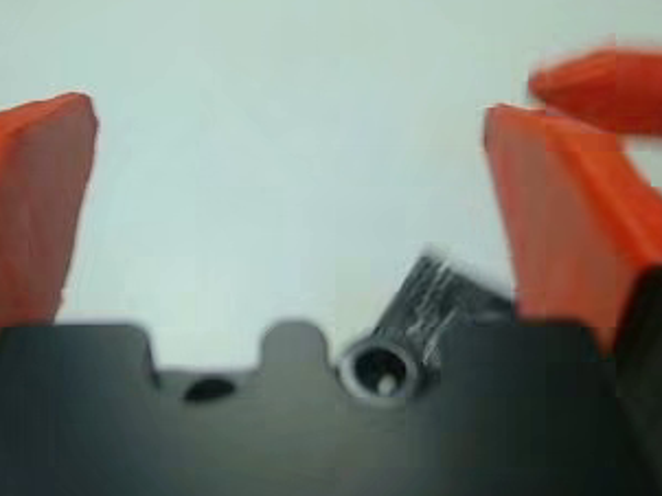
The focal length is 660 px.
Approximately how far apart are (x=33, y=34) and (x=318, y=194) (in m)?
0.222

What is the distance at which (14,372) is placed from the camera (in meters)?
0.056

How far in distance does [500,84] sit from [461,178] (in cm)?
10.5

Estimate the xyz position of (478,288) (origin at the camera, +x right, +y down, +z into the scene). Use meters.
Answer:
(0.061, 0.016, 0.282)

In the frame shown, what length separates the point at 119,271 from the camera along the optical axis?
271 mm

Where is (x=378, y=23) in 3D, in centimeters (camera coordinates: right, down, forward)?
(3.3, -15.5, 44.6)

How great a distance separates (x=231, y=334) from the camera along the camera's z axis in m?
0.255

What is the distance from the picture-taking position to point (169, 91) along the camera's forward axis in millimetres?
364

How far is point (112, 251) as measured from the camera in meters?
0.280

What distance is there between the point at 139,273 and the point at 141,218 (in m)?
0.033

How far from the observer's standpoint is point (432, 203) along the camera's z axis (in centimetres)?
32.2

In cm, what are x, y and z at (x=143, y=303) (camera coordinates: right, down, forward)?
(-7.4, 2.2, 26.2)

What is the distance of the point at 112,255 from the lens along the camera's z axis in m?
0.277

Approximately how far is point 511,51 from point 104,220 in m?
0.294

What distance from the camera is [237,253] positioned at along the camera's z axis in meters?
0.286

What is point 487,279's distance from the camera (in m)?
0.286
